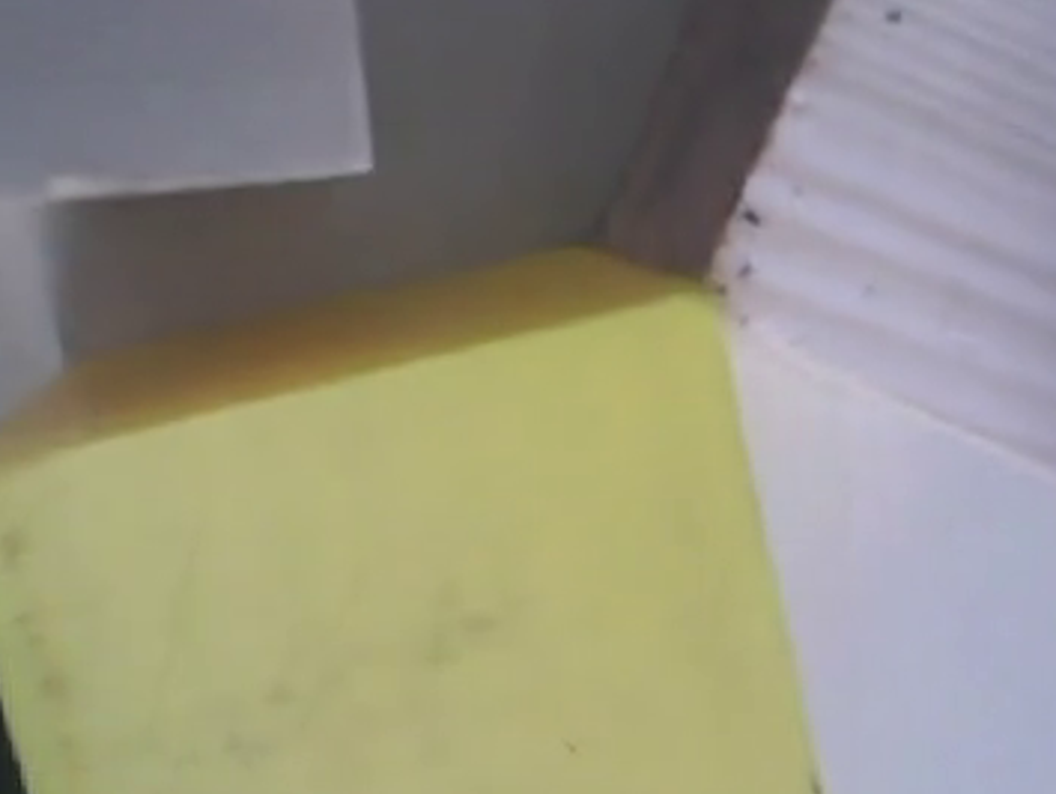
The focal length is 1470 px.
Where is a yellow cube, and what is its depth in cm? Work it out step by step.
Location: (383, 622)
Opposite edges: (28, 778), (778, 609)
Apparent size = √((778 - 28)² + (778 - 609)²) = 769 px
Real size ≈ 5.9 cm
Depth = focal length × real size / apparent size = 1470 × 5.9 / 769 = 11.3 cm
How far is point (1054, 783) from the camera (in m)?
0.20
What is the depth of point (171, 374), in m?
0.14
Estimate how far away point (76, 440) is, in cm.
11.0
